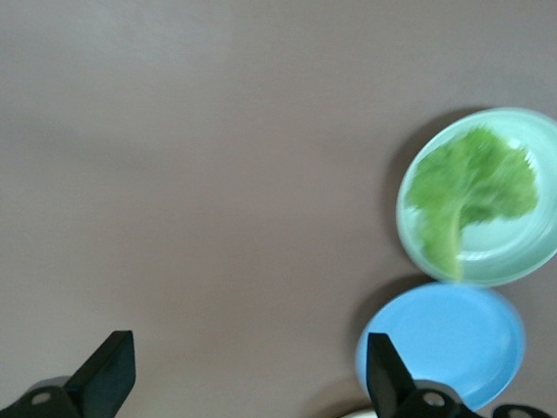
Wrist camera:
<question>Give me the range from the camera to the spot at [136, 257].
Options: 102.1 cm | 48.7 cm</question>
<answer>48.7 cm</answer>
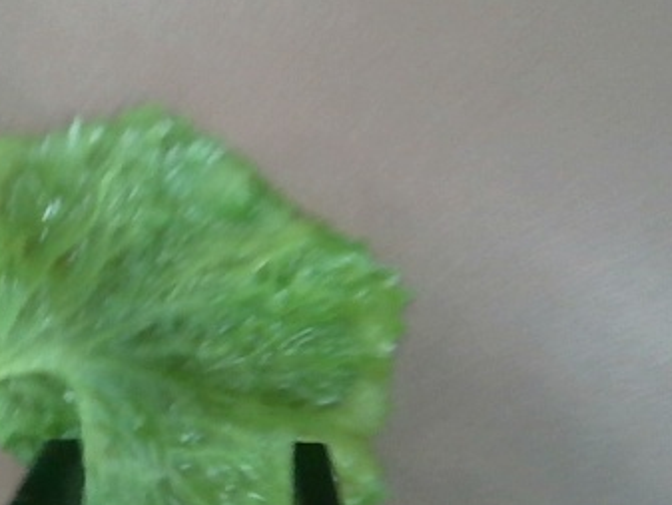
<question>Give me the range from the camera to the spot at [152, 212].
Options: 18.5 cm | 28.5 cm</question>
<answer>18.5 cm</answer>
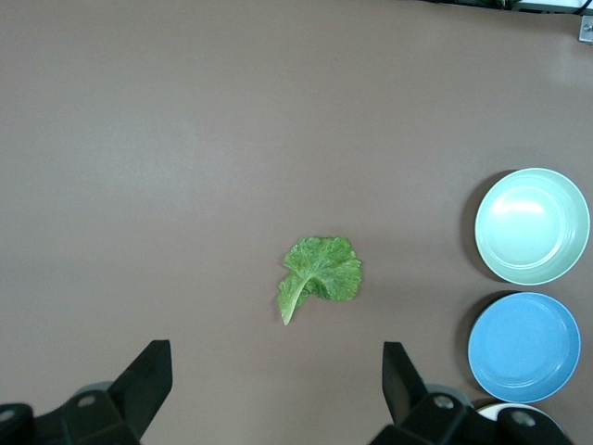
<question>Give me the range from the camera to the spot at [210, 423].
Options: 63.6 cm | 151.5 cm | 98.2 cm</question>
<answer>63.6 cm</answer>
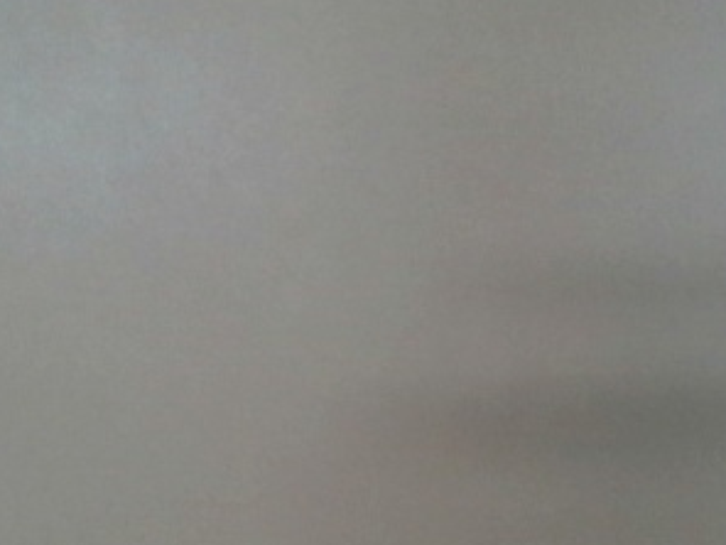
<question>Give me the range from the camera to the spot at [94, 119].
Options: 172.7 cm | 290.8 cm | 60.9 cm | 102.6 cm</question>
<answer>60.9 cm</answer>
